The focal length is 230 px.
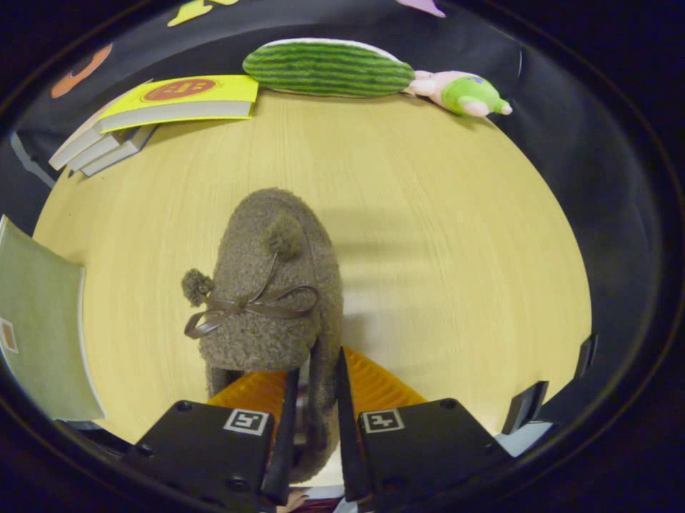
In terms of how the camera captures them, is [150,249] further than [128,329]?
Yes

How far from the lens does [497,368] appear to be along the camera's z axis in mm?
166

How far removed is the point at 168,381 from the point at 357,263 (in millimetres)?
223

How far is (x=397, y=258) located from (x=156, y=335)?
246 millimetres

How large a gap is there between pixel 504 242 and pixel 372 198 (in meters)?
0.165

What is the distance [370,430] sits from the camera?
56 mm

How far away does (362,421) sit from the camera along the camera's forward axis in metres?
0.061

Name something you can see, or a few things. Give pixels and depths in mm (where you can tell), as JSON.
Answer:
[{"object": "green book", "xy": [39, 324]}, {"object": "light wooden table", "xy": [437, 235], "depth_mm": 220}, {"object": "pink-and-green plush toy", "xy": [462, 92]}, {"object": "yellow cover", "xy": [177, 96]}, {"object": "brown fuzzy shoe", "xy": [270, 285]}, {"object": "striped green plush", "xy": [329, 69]}]

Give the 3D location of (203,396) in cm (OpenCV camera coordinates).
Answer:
(-11.8, 14.1, 14.2)

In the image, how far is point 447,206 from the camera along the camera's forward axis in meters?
0.237

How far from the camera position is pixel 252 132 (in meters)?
0.278

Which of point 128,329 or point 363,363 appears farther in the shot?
point 128,329

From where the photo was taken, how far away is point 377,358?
0.170m

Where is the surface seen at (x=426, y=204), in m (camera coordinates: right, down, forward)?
(0.091, -0.065, 0.236)

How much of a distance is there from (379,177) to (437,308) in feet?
0.556

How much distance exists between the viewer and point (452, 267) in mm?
207

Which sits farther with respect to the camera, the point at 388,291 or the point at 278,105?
the point at 278,105

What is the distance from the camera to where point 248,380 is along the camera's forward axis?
9.4 cm
